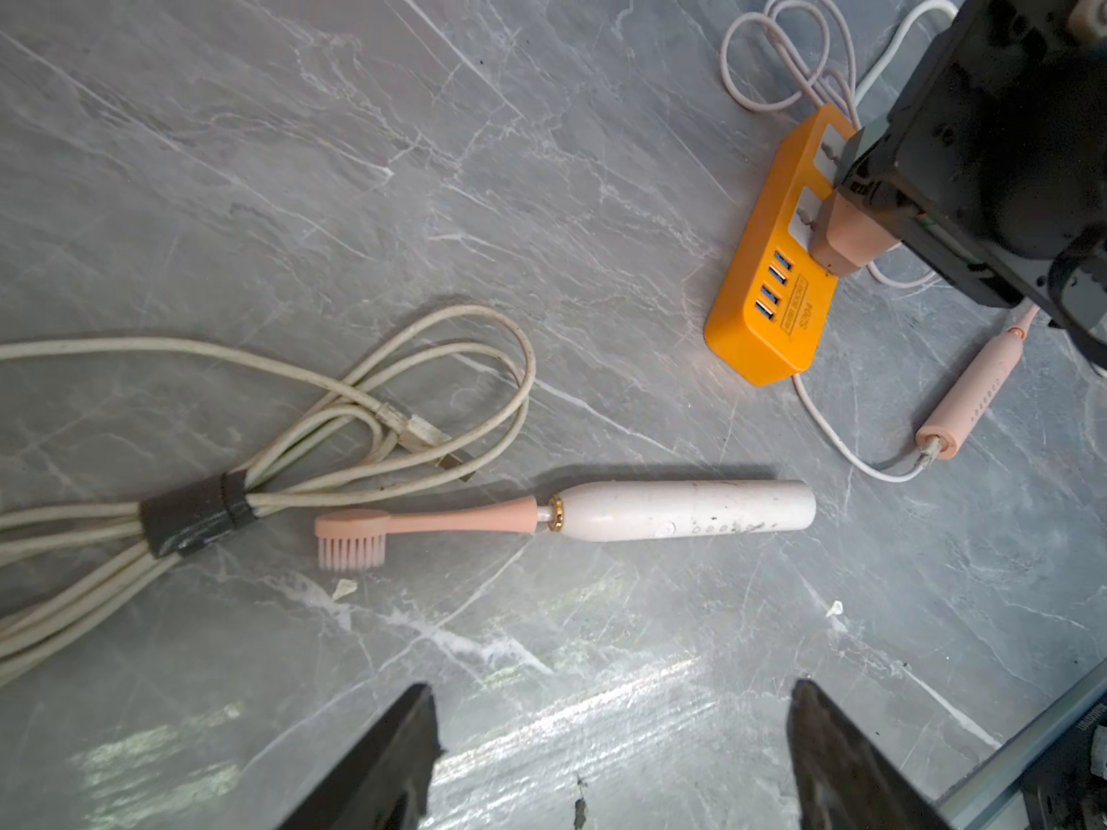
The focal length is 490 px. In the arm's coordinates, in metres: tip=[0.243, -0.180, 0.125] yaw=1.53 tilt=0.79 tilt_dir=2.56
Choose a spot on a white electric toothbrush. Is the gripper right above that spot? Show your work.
White electric toothbrush: at (680, 512)
Where the gripper would land: (485, 618)
Gap right in the picture ≈ 0.077 m
Gap up in the picture ≈ 0.038 m
Picture right, in the arm's axes = (cos(yaw), sin(yaw)) = (cos(1.53), sin(1.53)) = (0.041, 0.999)
Picture up, in the arm's axes = (-sin(yaw), cos(yaw)) = (-0.999, 0.041)
Move = gap right × picture right + gap up × picture up = 0.077 × (0.041, 0.999) + 0.038 × (-0.999, 0.041) = (-0.035, 0.078) m
Target = tip + move = (0.243, -0.180) + (-0.035, 0.078) = (0.208, -0.102) m
Length of the move = √((-0.035)² + 0.078²) = 0.085 m
Lined up (within 0.02 m)? 0.085 ≥ 0.02, so no
